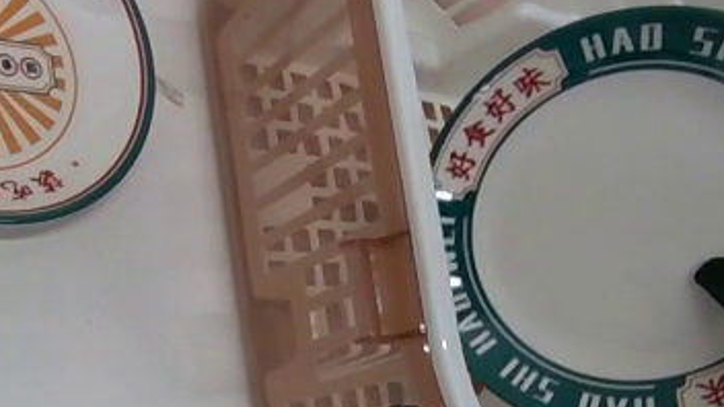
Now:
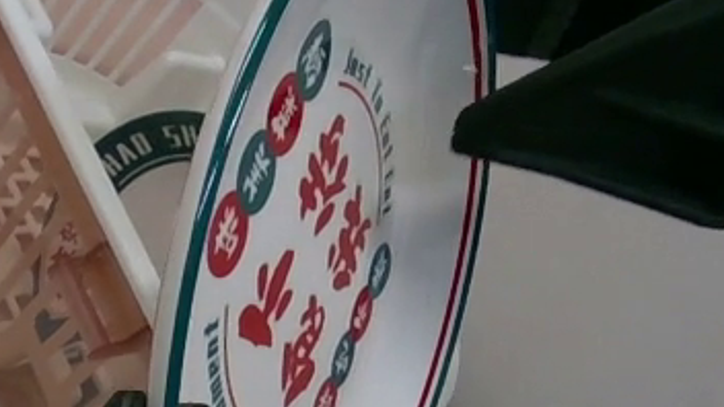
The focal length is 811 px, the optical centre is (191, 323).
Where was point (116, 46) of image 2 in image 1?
out of view
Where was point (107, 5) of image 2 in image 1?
out of view
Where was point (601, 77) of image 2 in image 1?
out of view
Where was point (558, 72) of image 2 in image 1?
out of view
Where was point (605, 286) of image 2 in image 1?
out of view
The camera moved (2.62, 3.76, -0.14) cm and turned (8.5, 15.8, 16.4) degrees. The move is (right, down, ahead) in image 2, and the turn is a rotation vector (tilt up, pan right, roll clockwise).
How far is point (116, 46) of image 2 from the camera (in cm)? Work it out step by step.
Same point in image 1: out of view, so can't triangulate
Depth by eye ≈ 63.4 cm
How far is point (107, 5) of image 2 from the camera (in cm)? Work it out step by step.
Same point in image 1: out of view, so can't triangulate
Depth by eye ≈ 60.3 cm
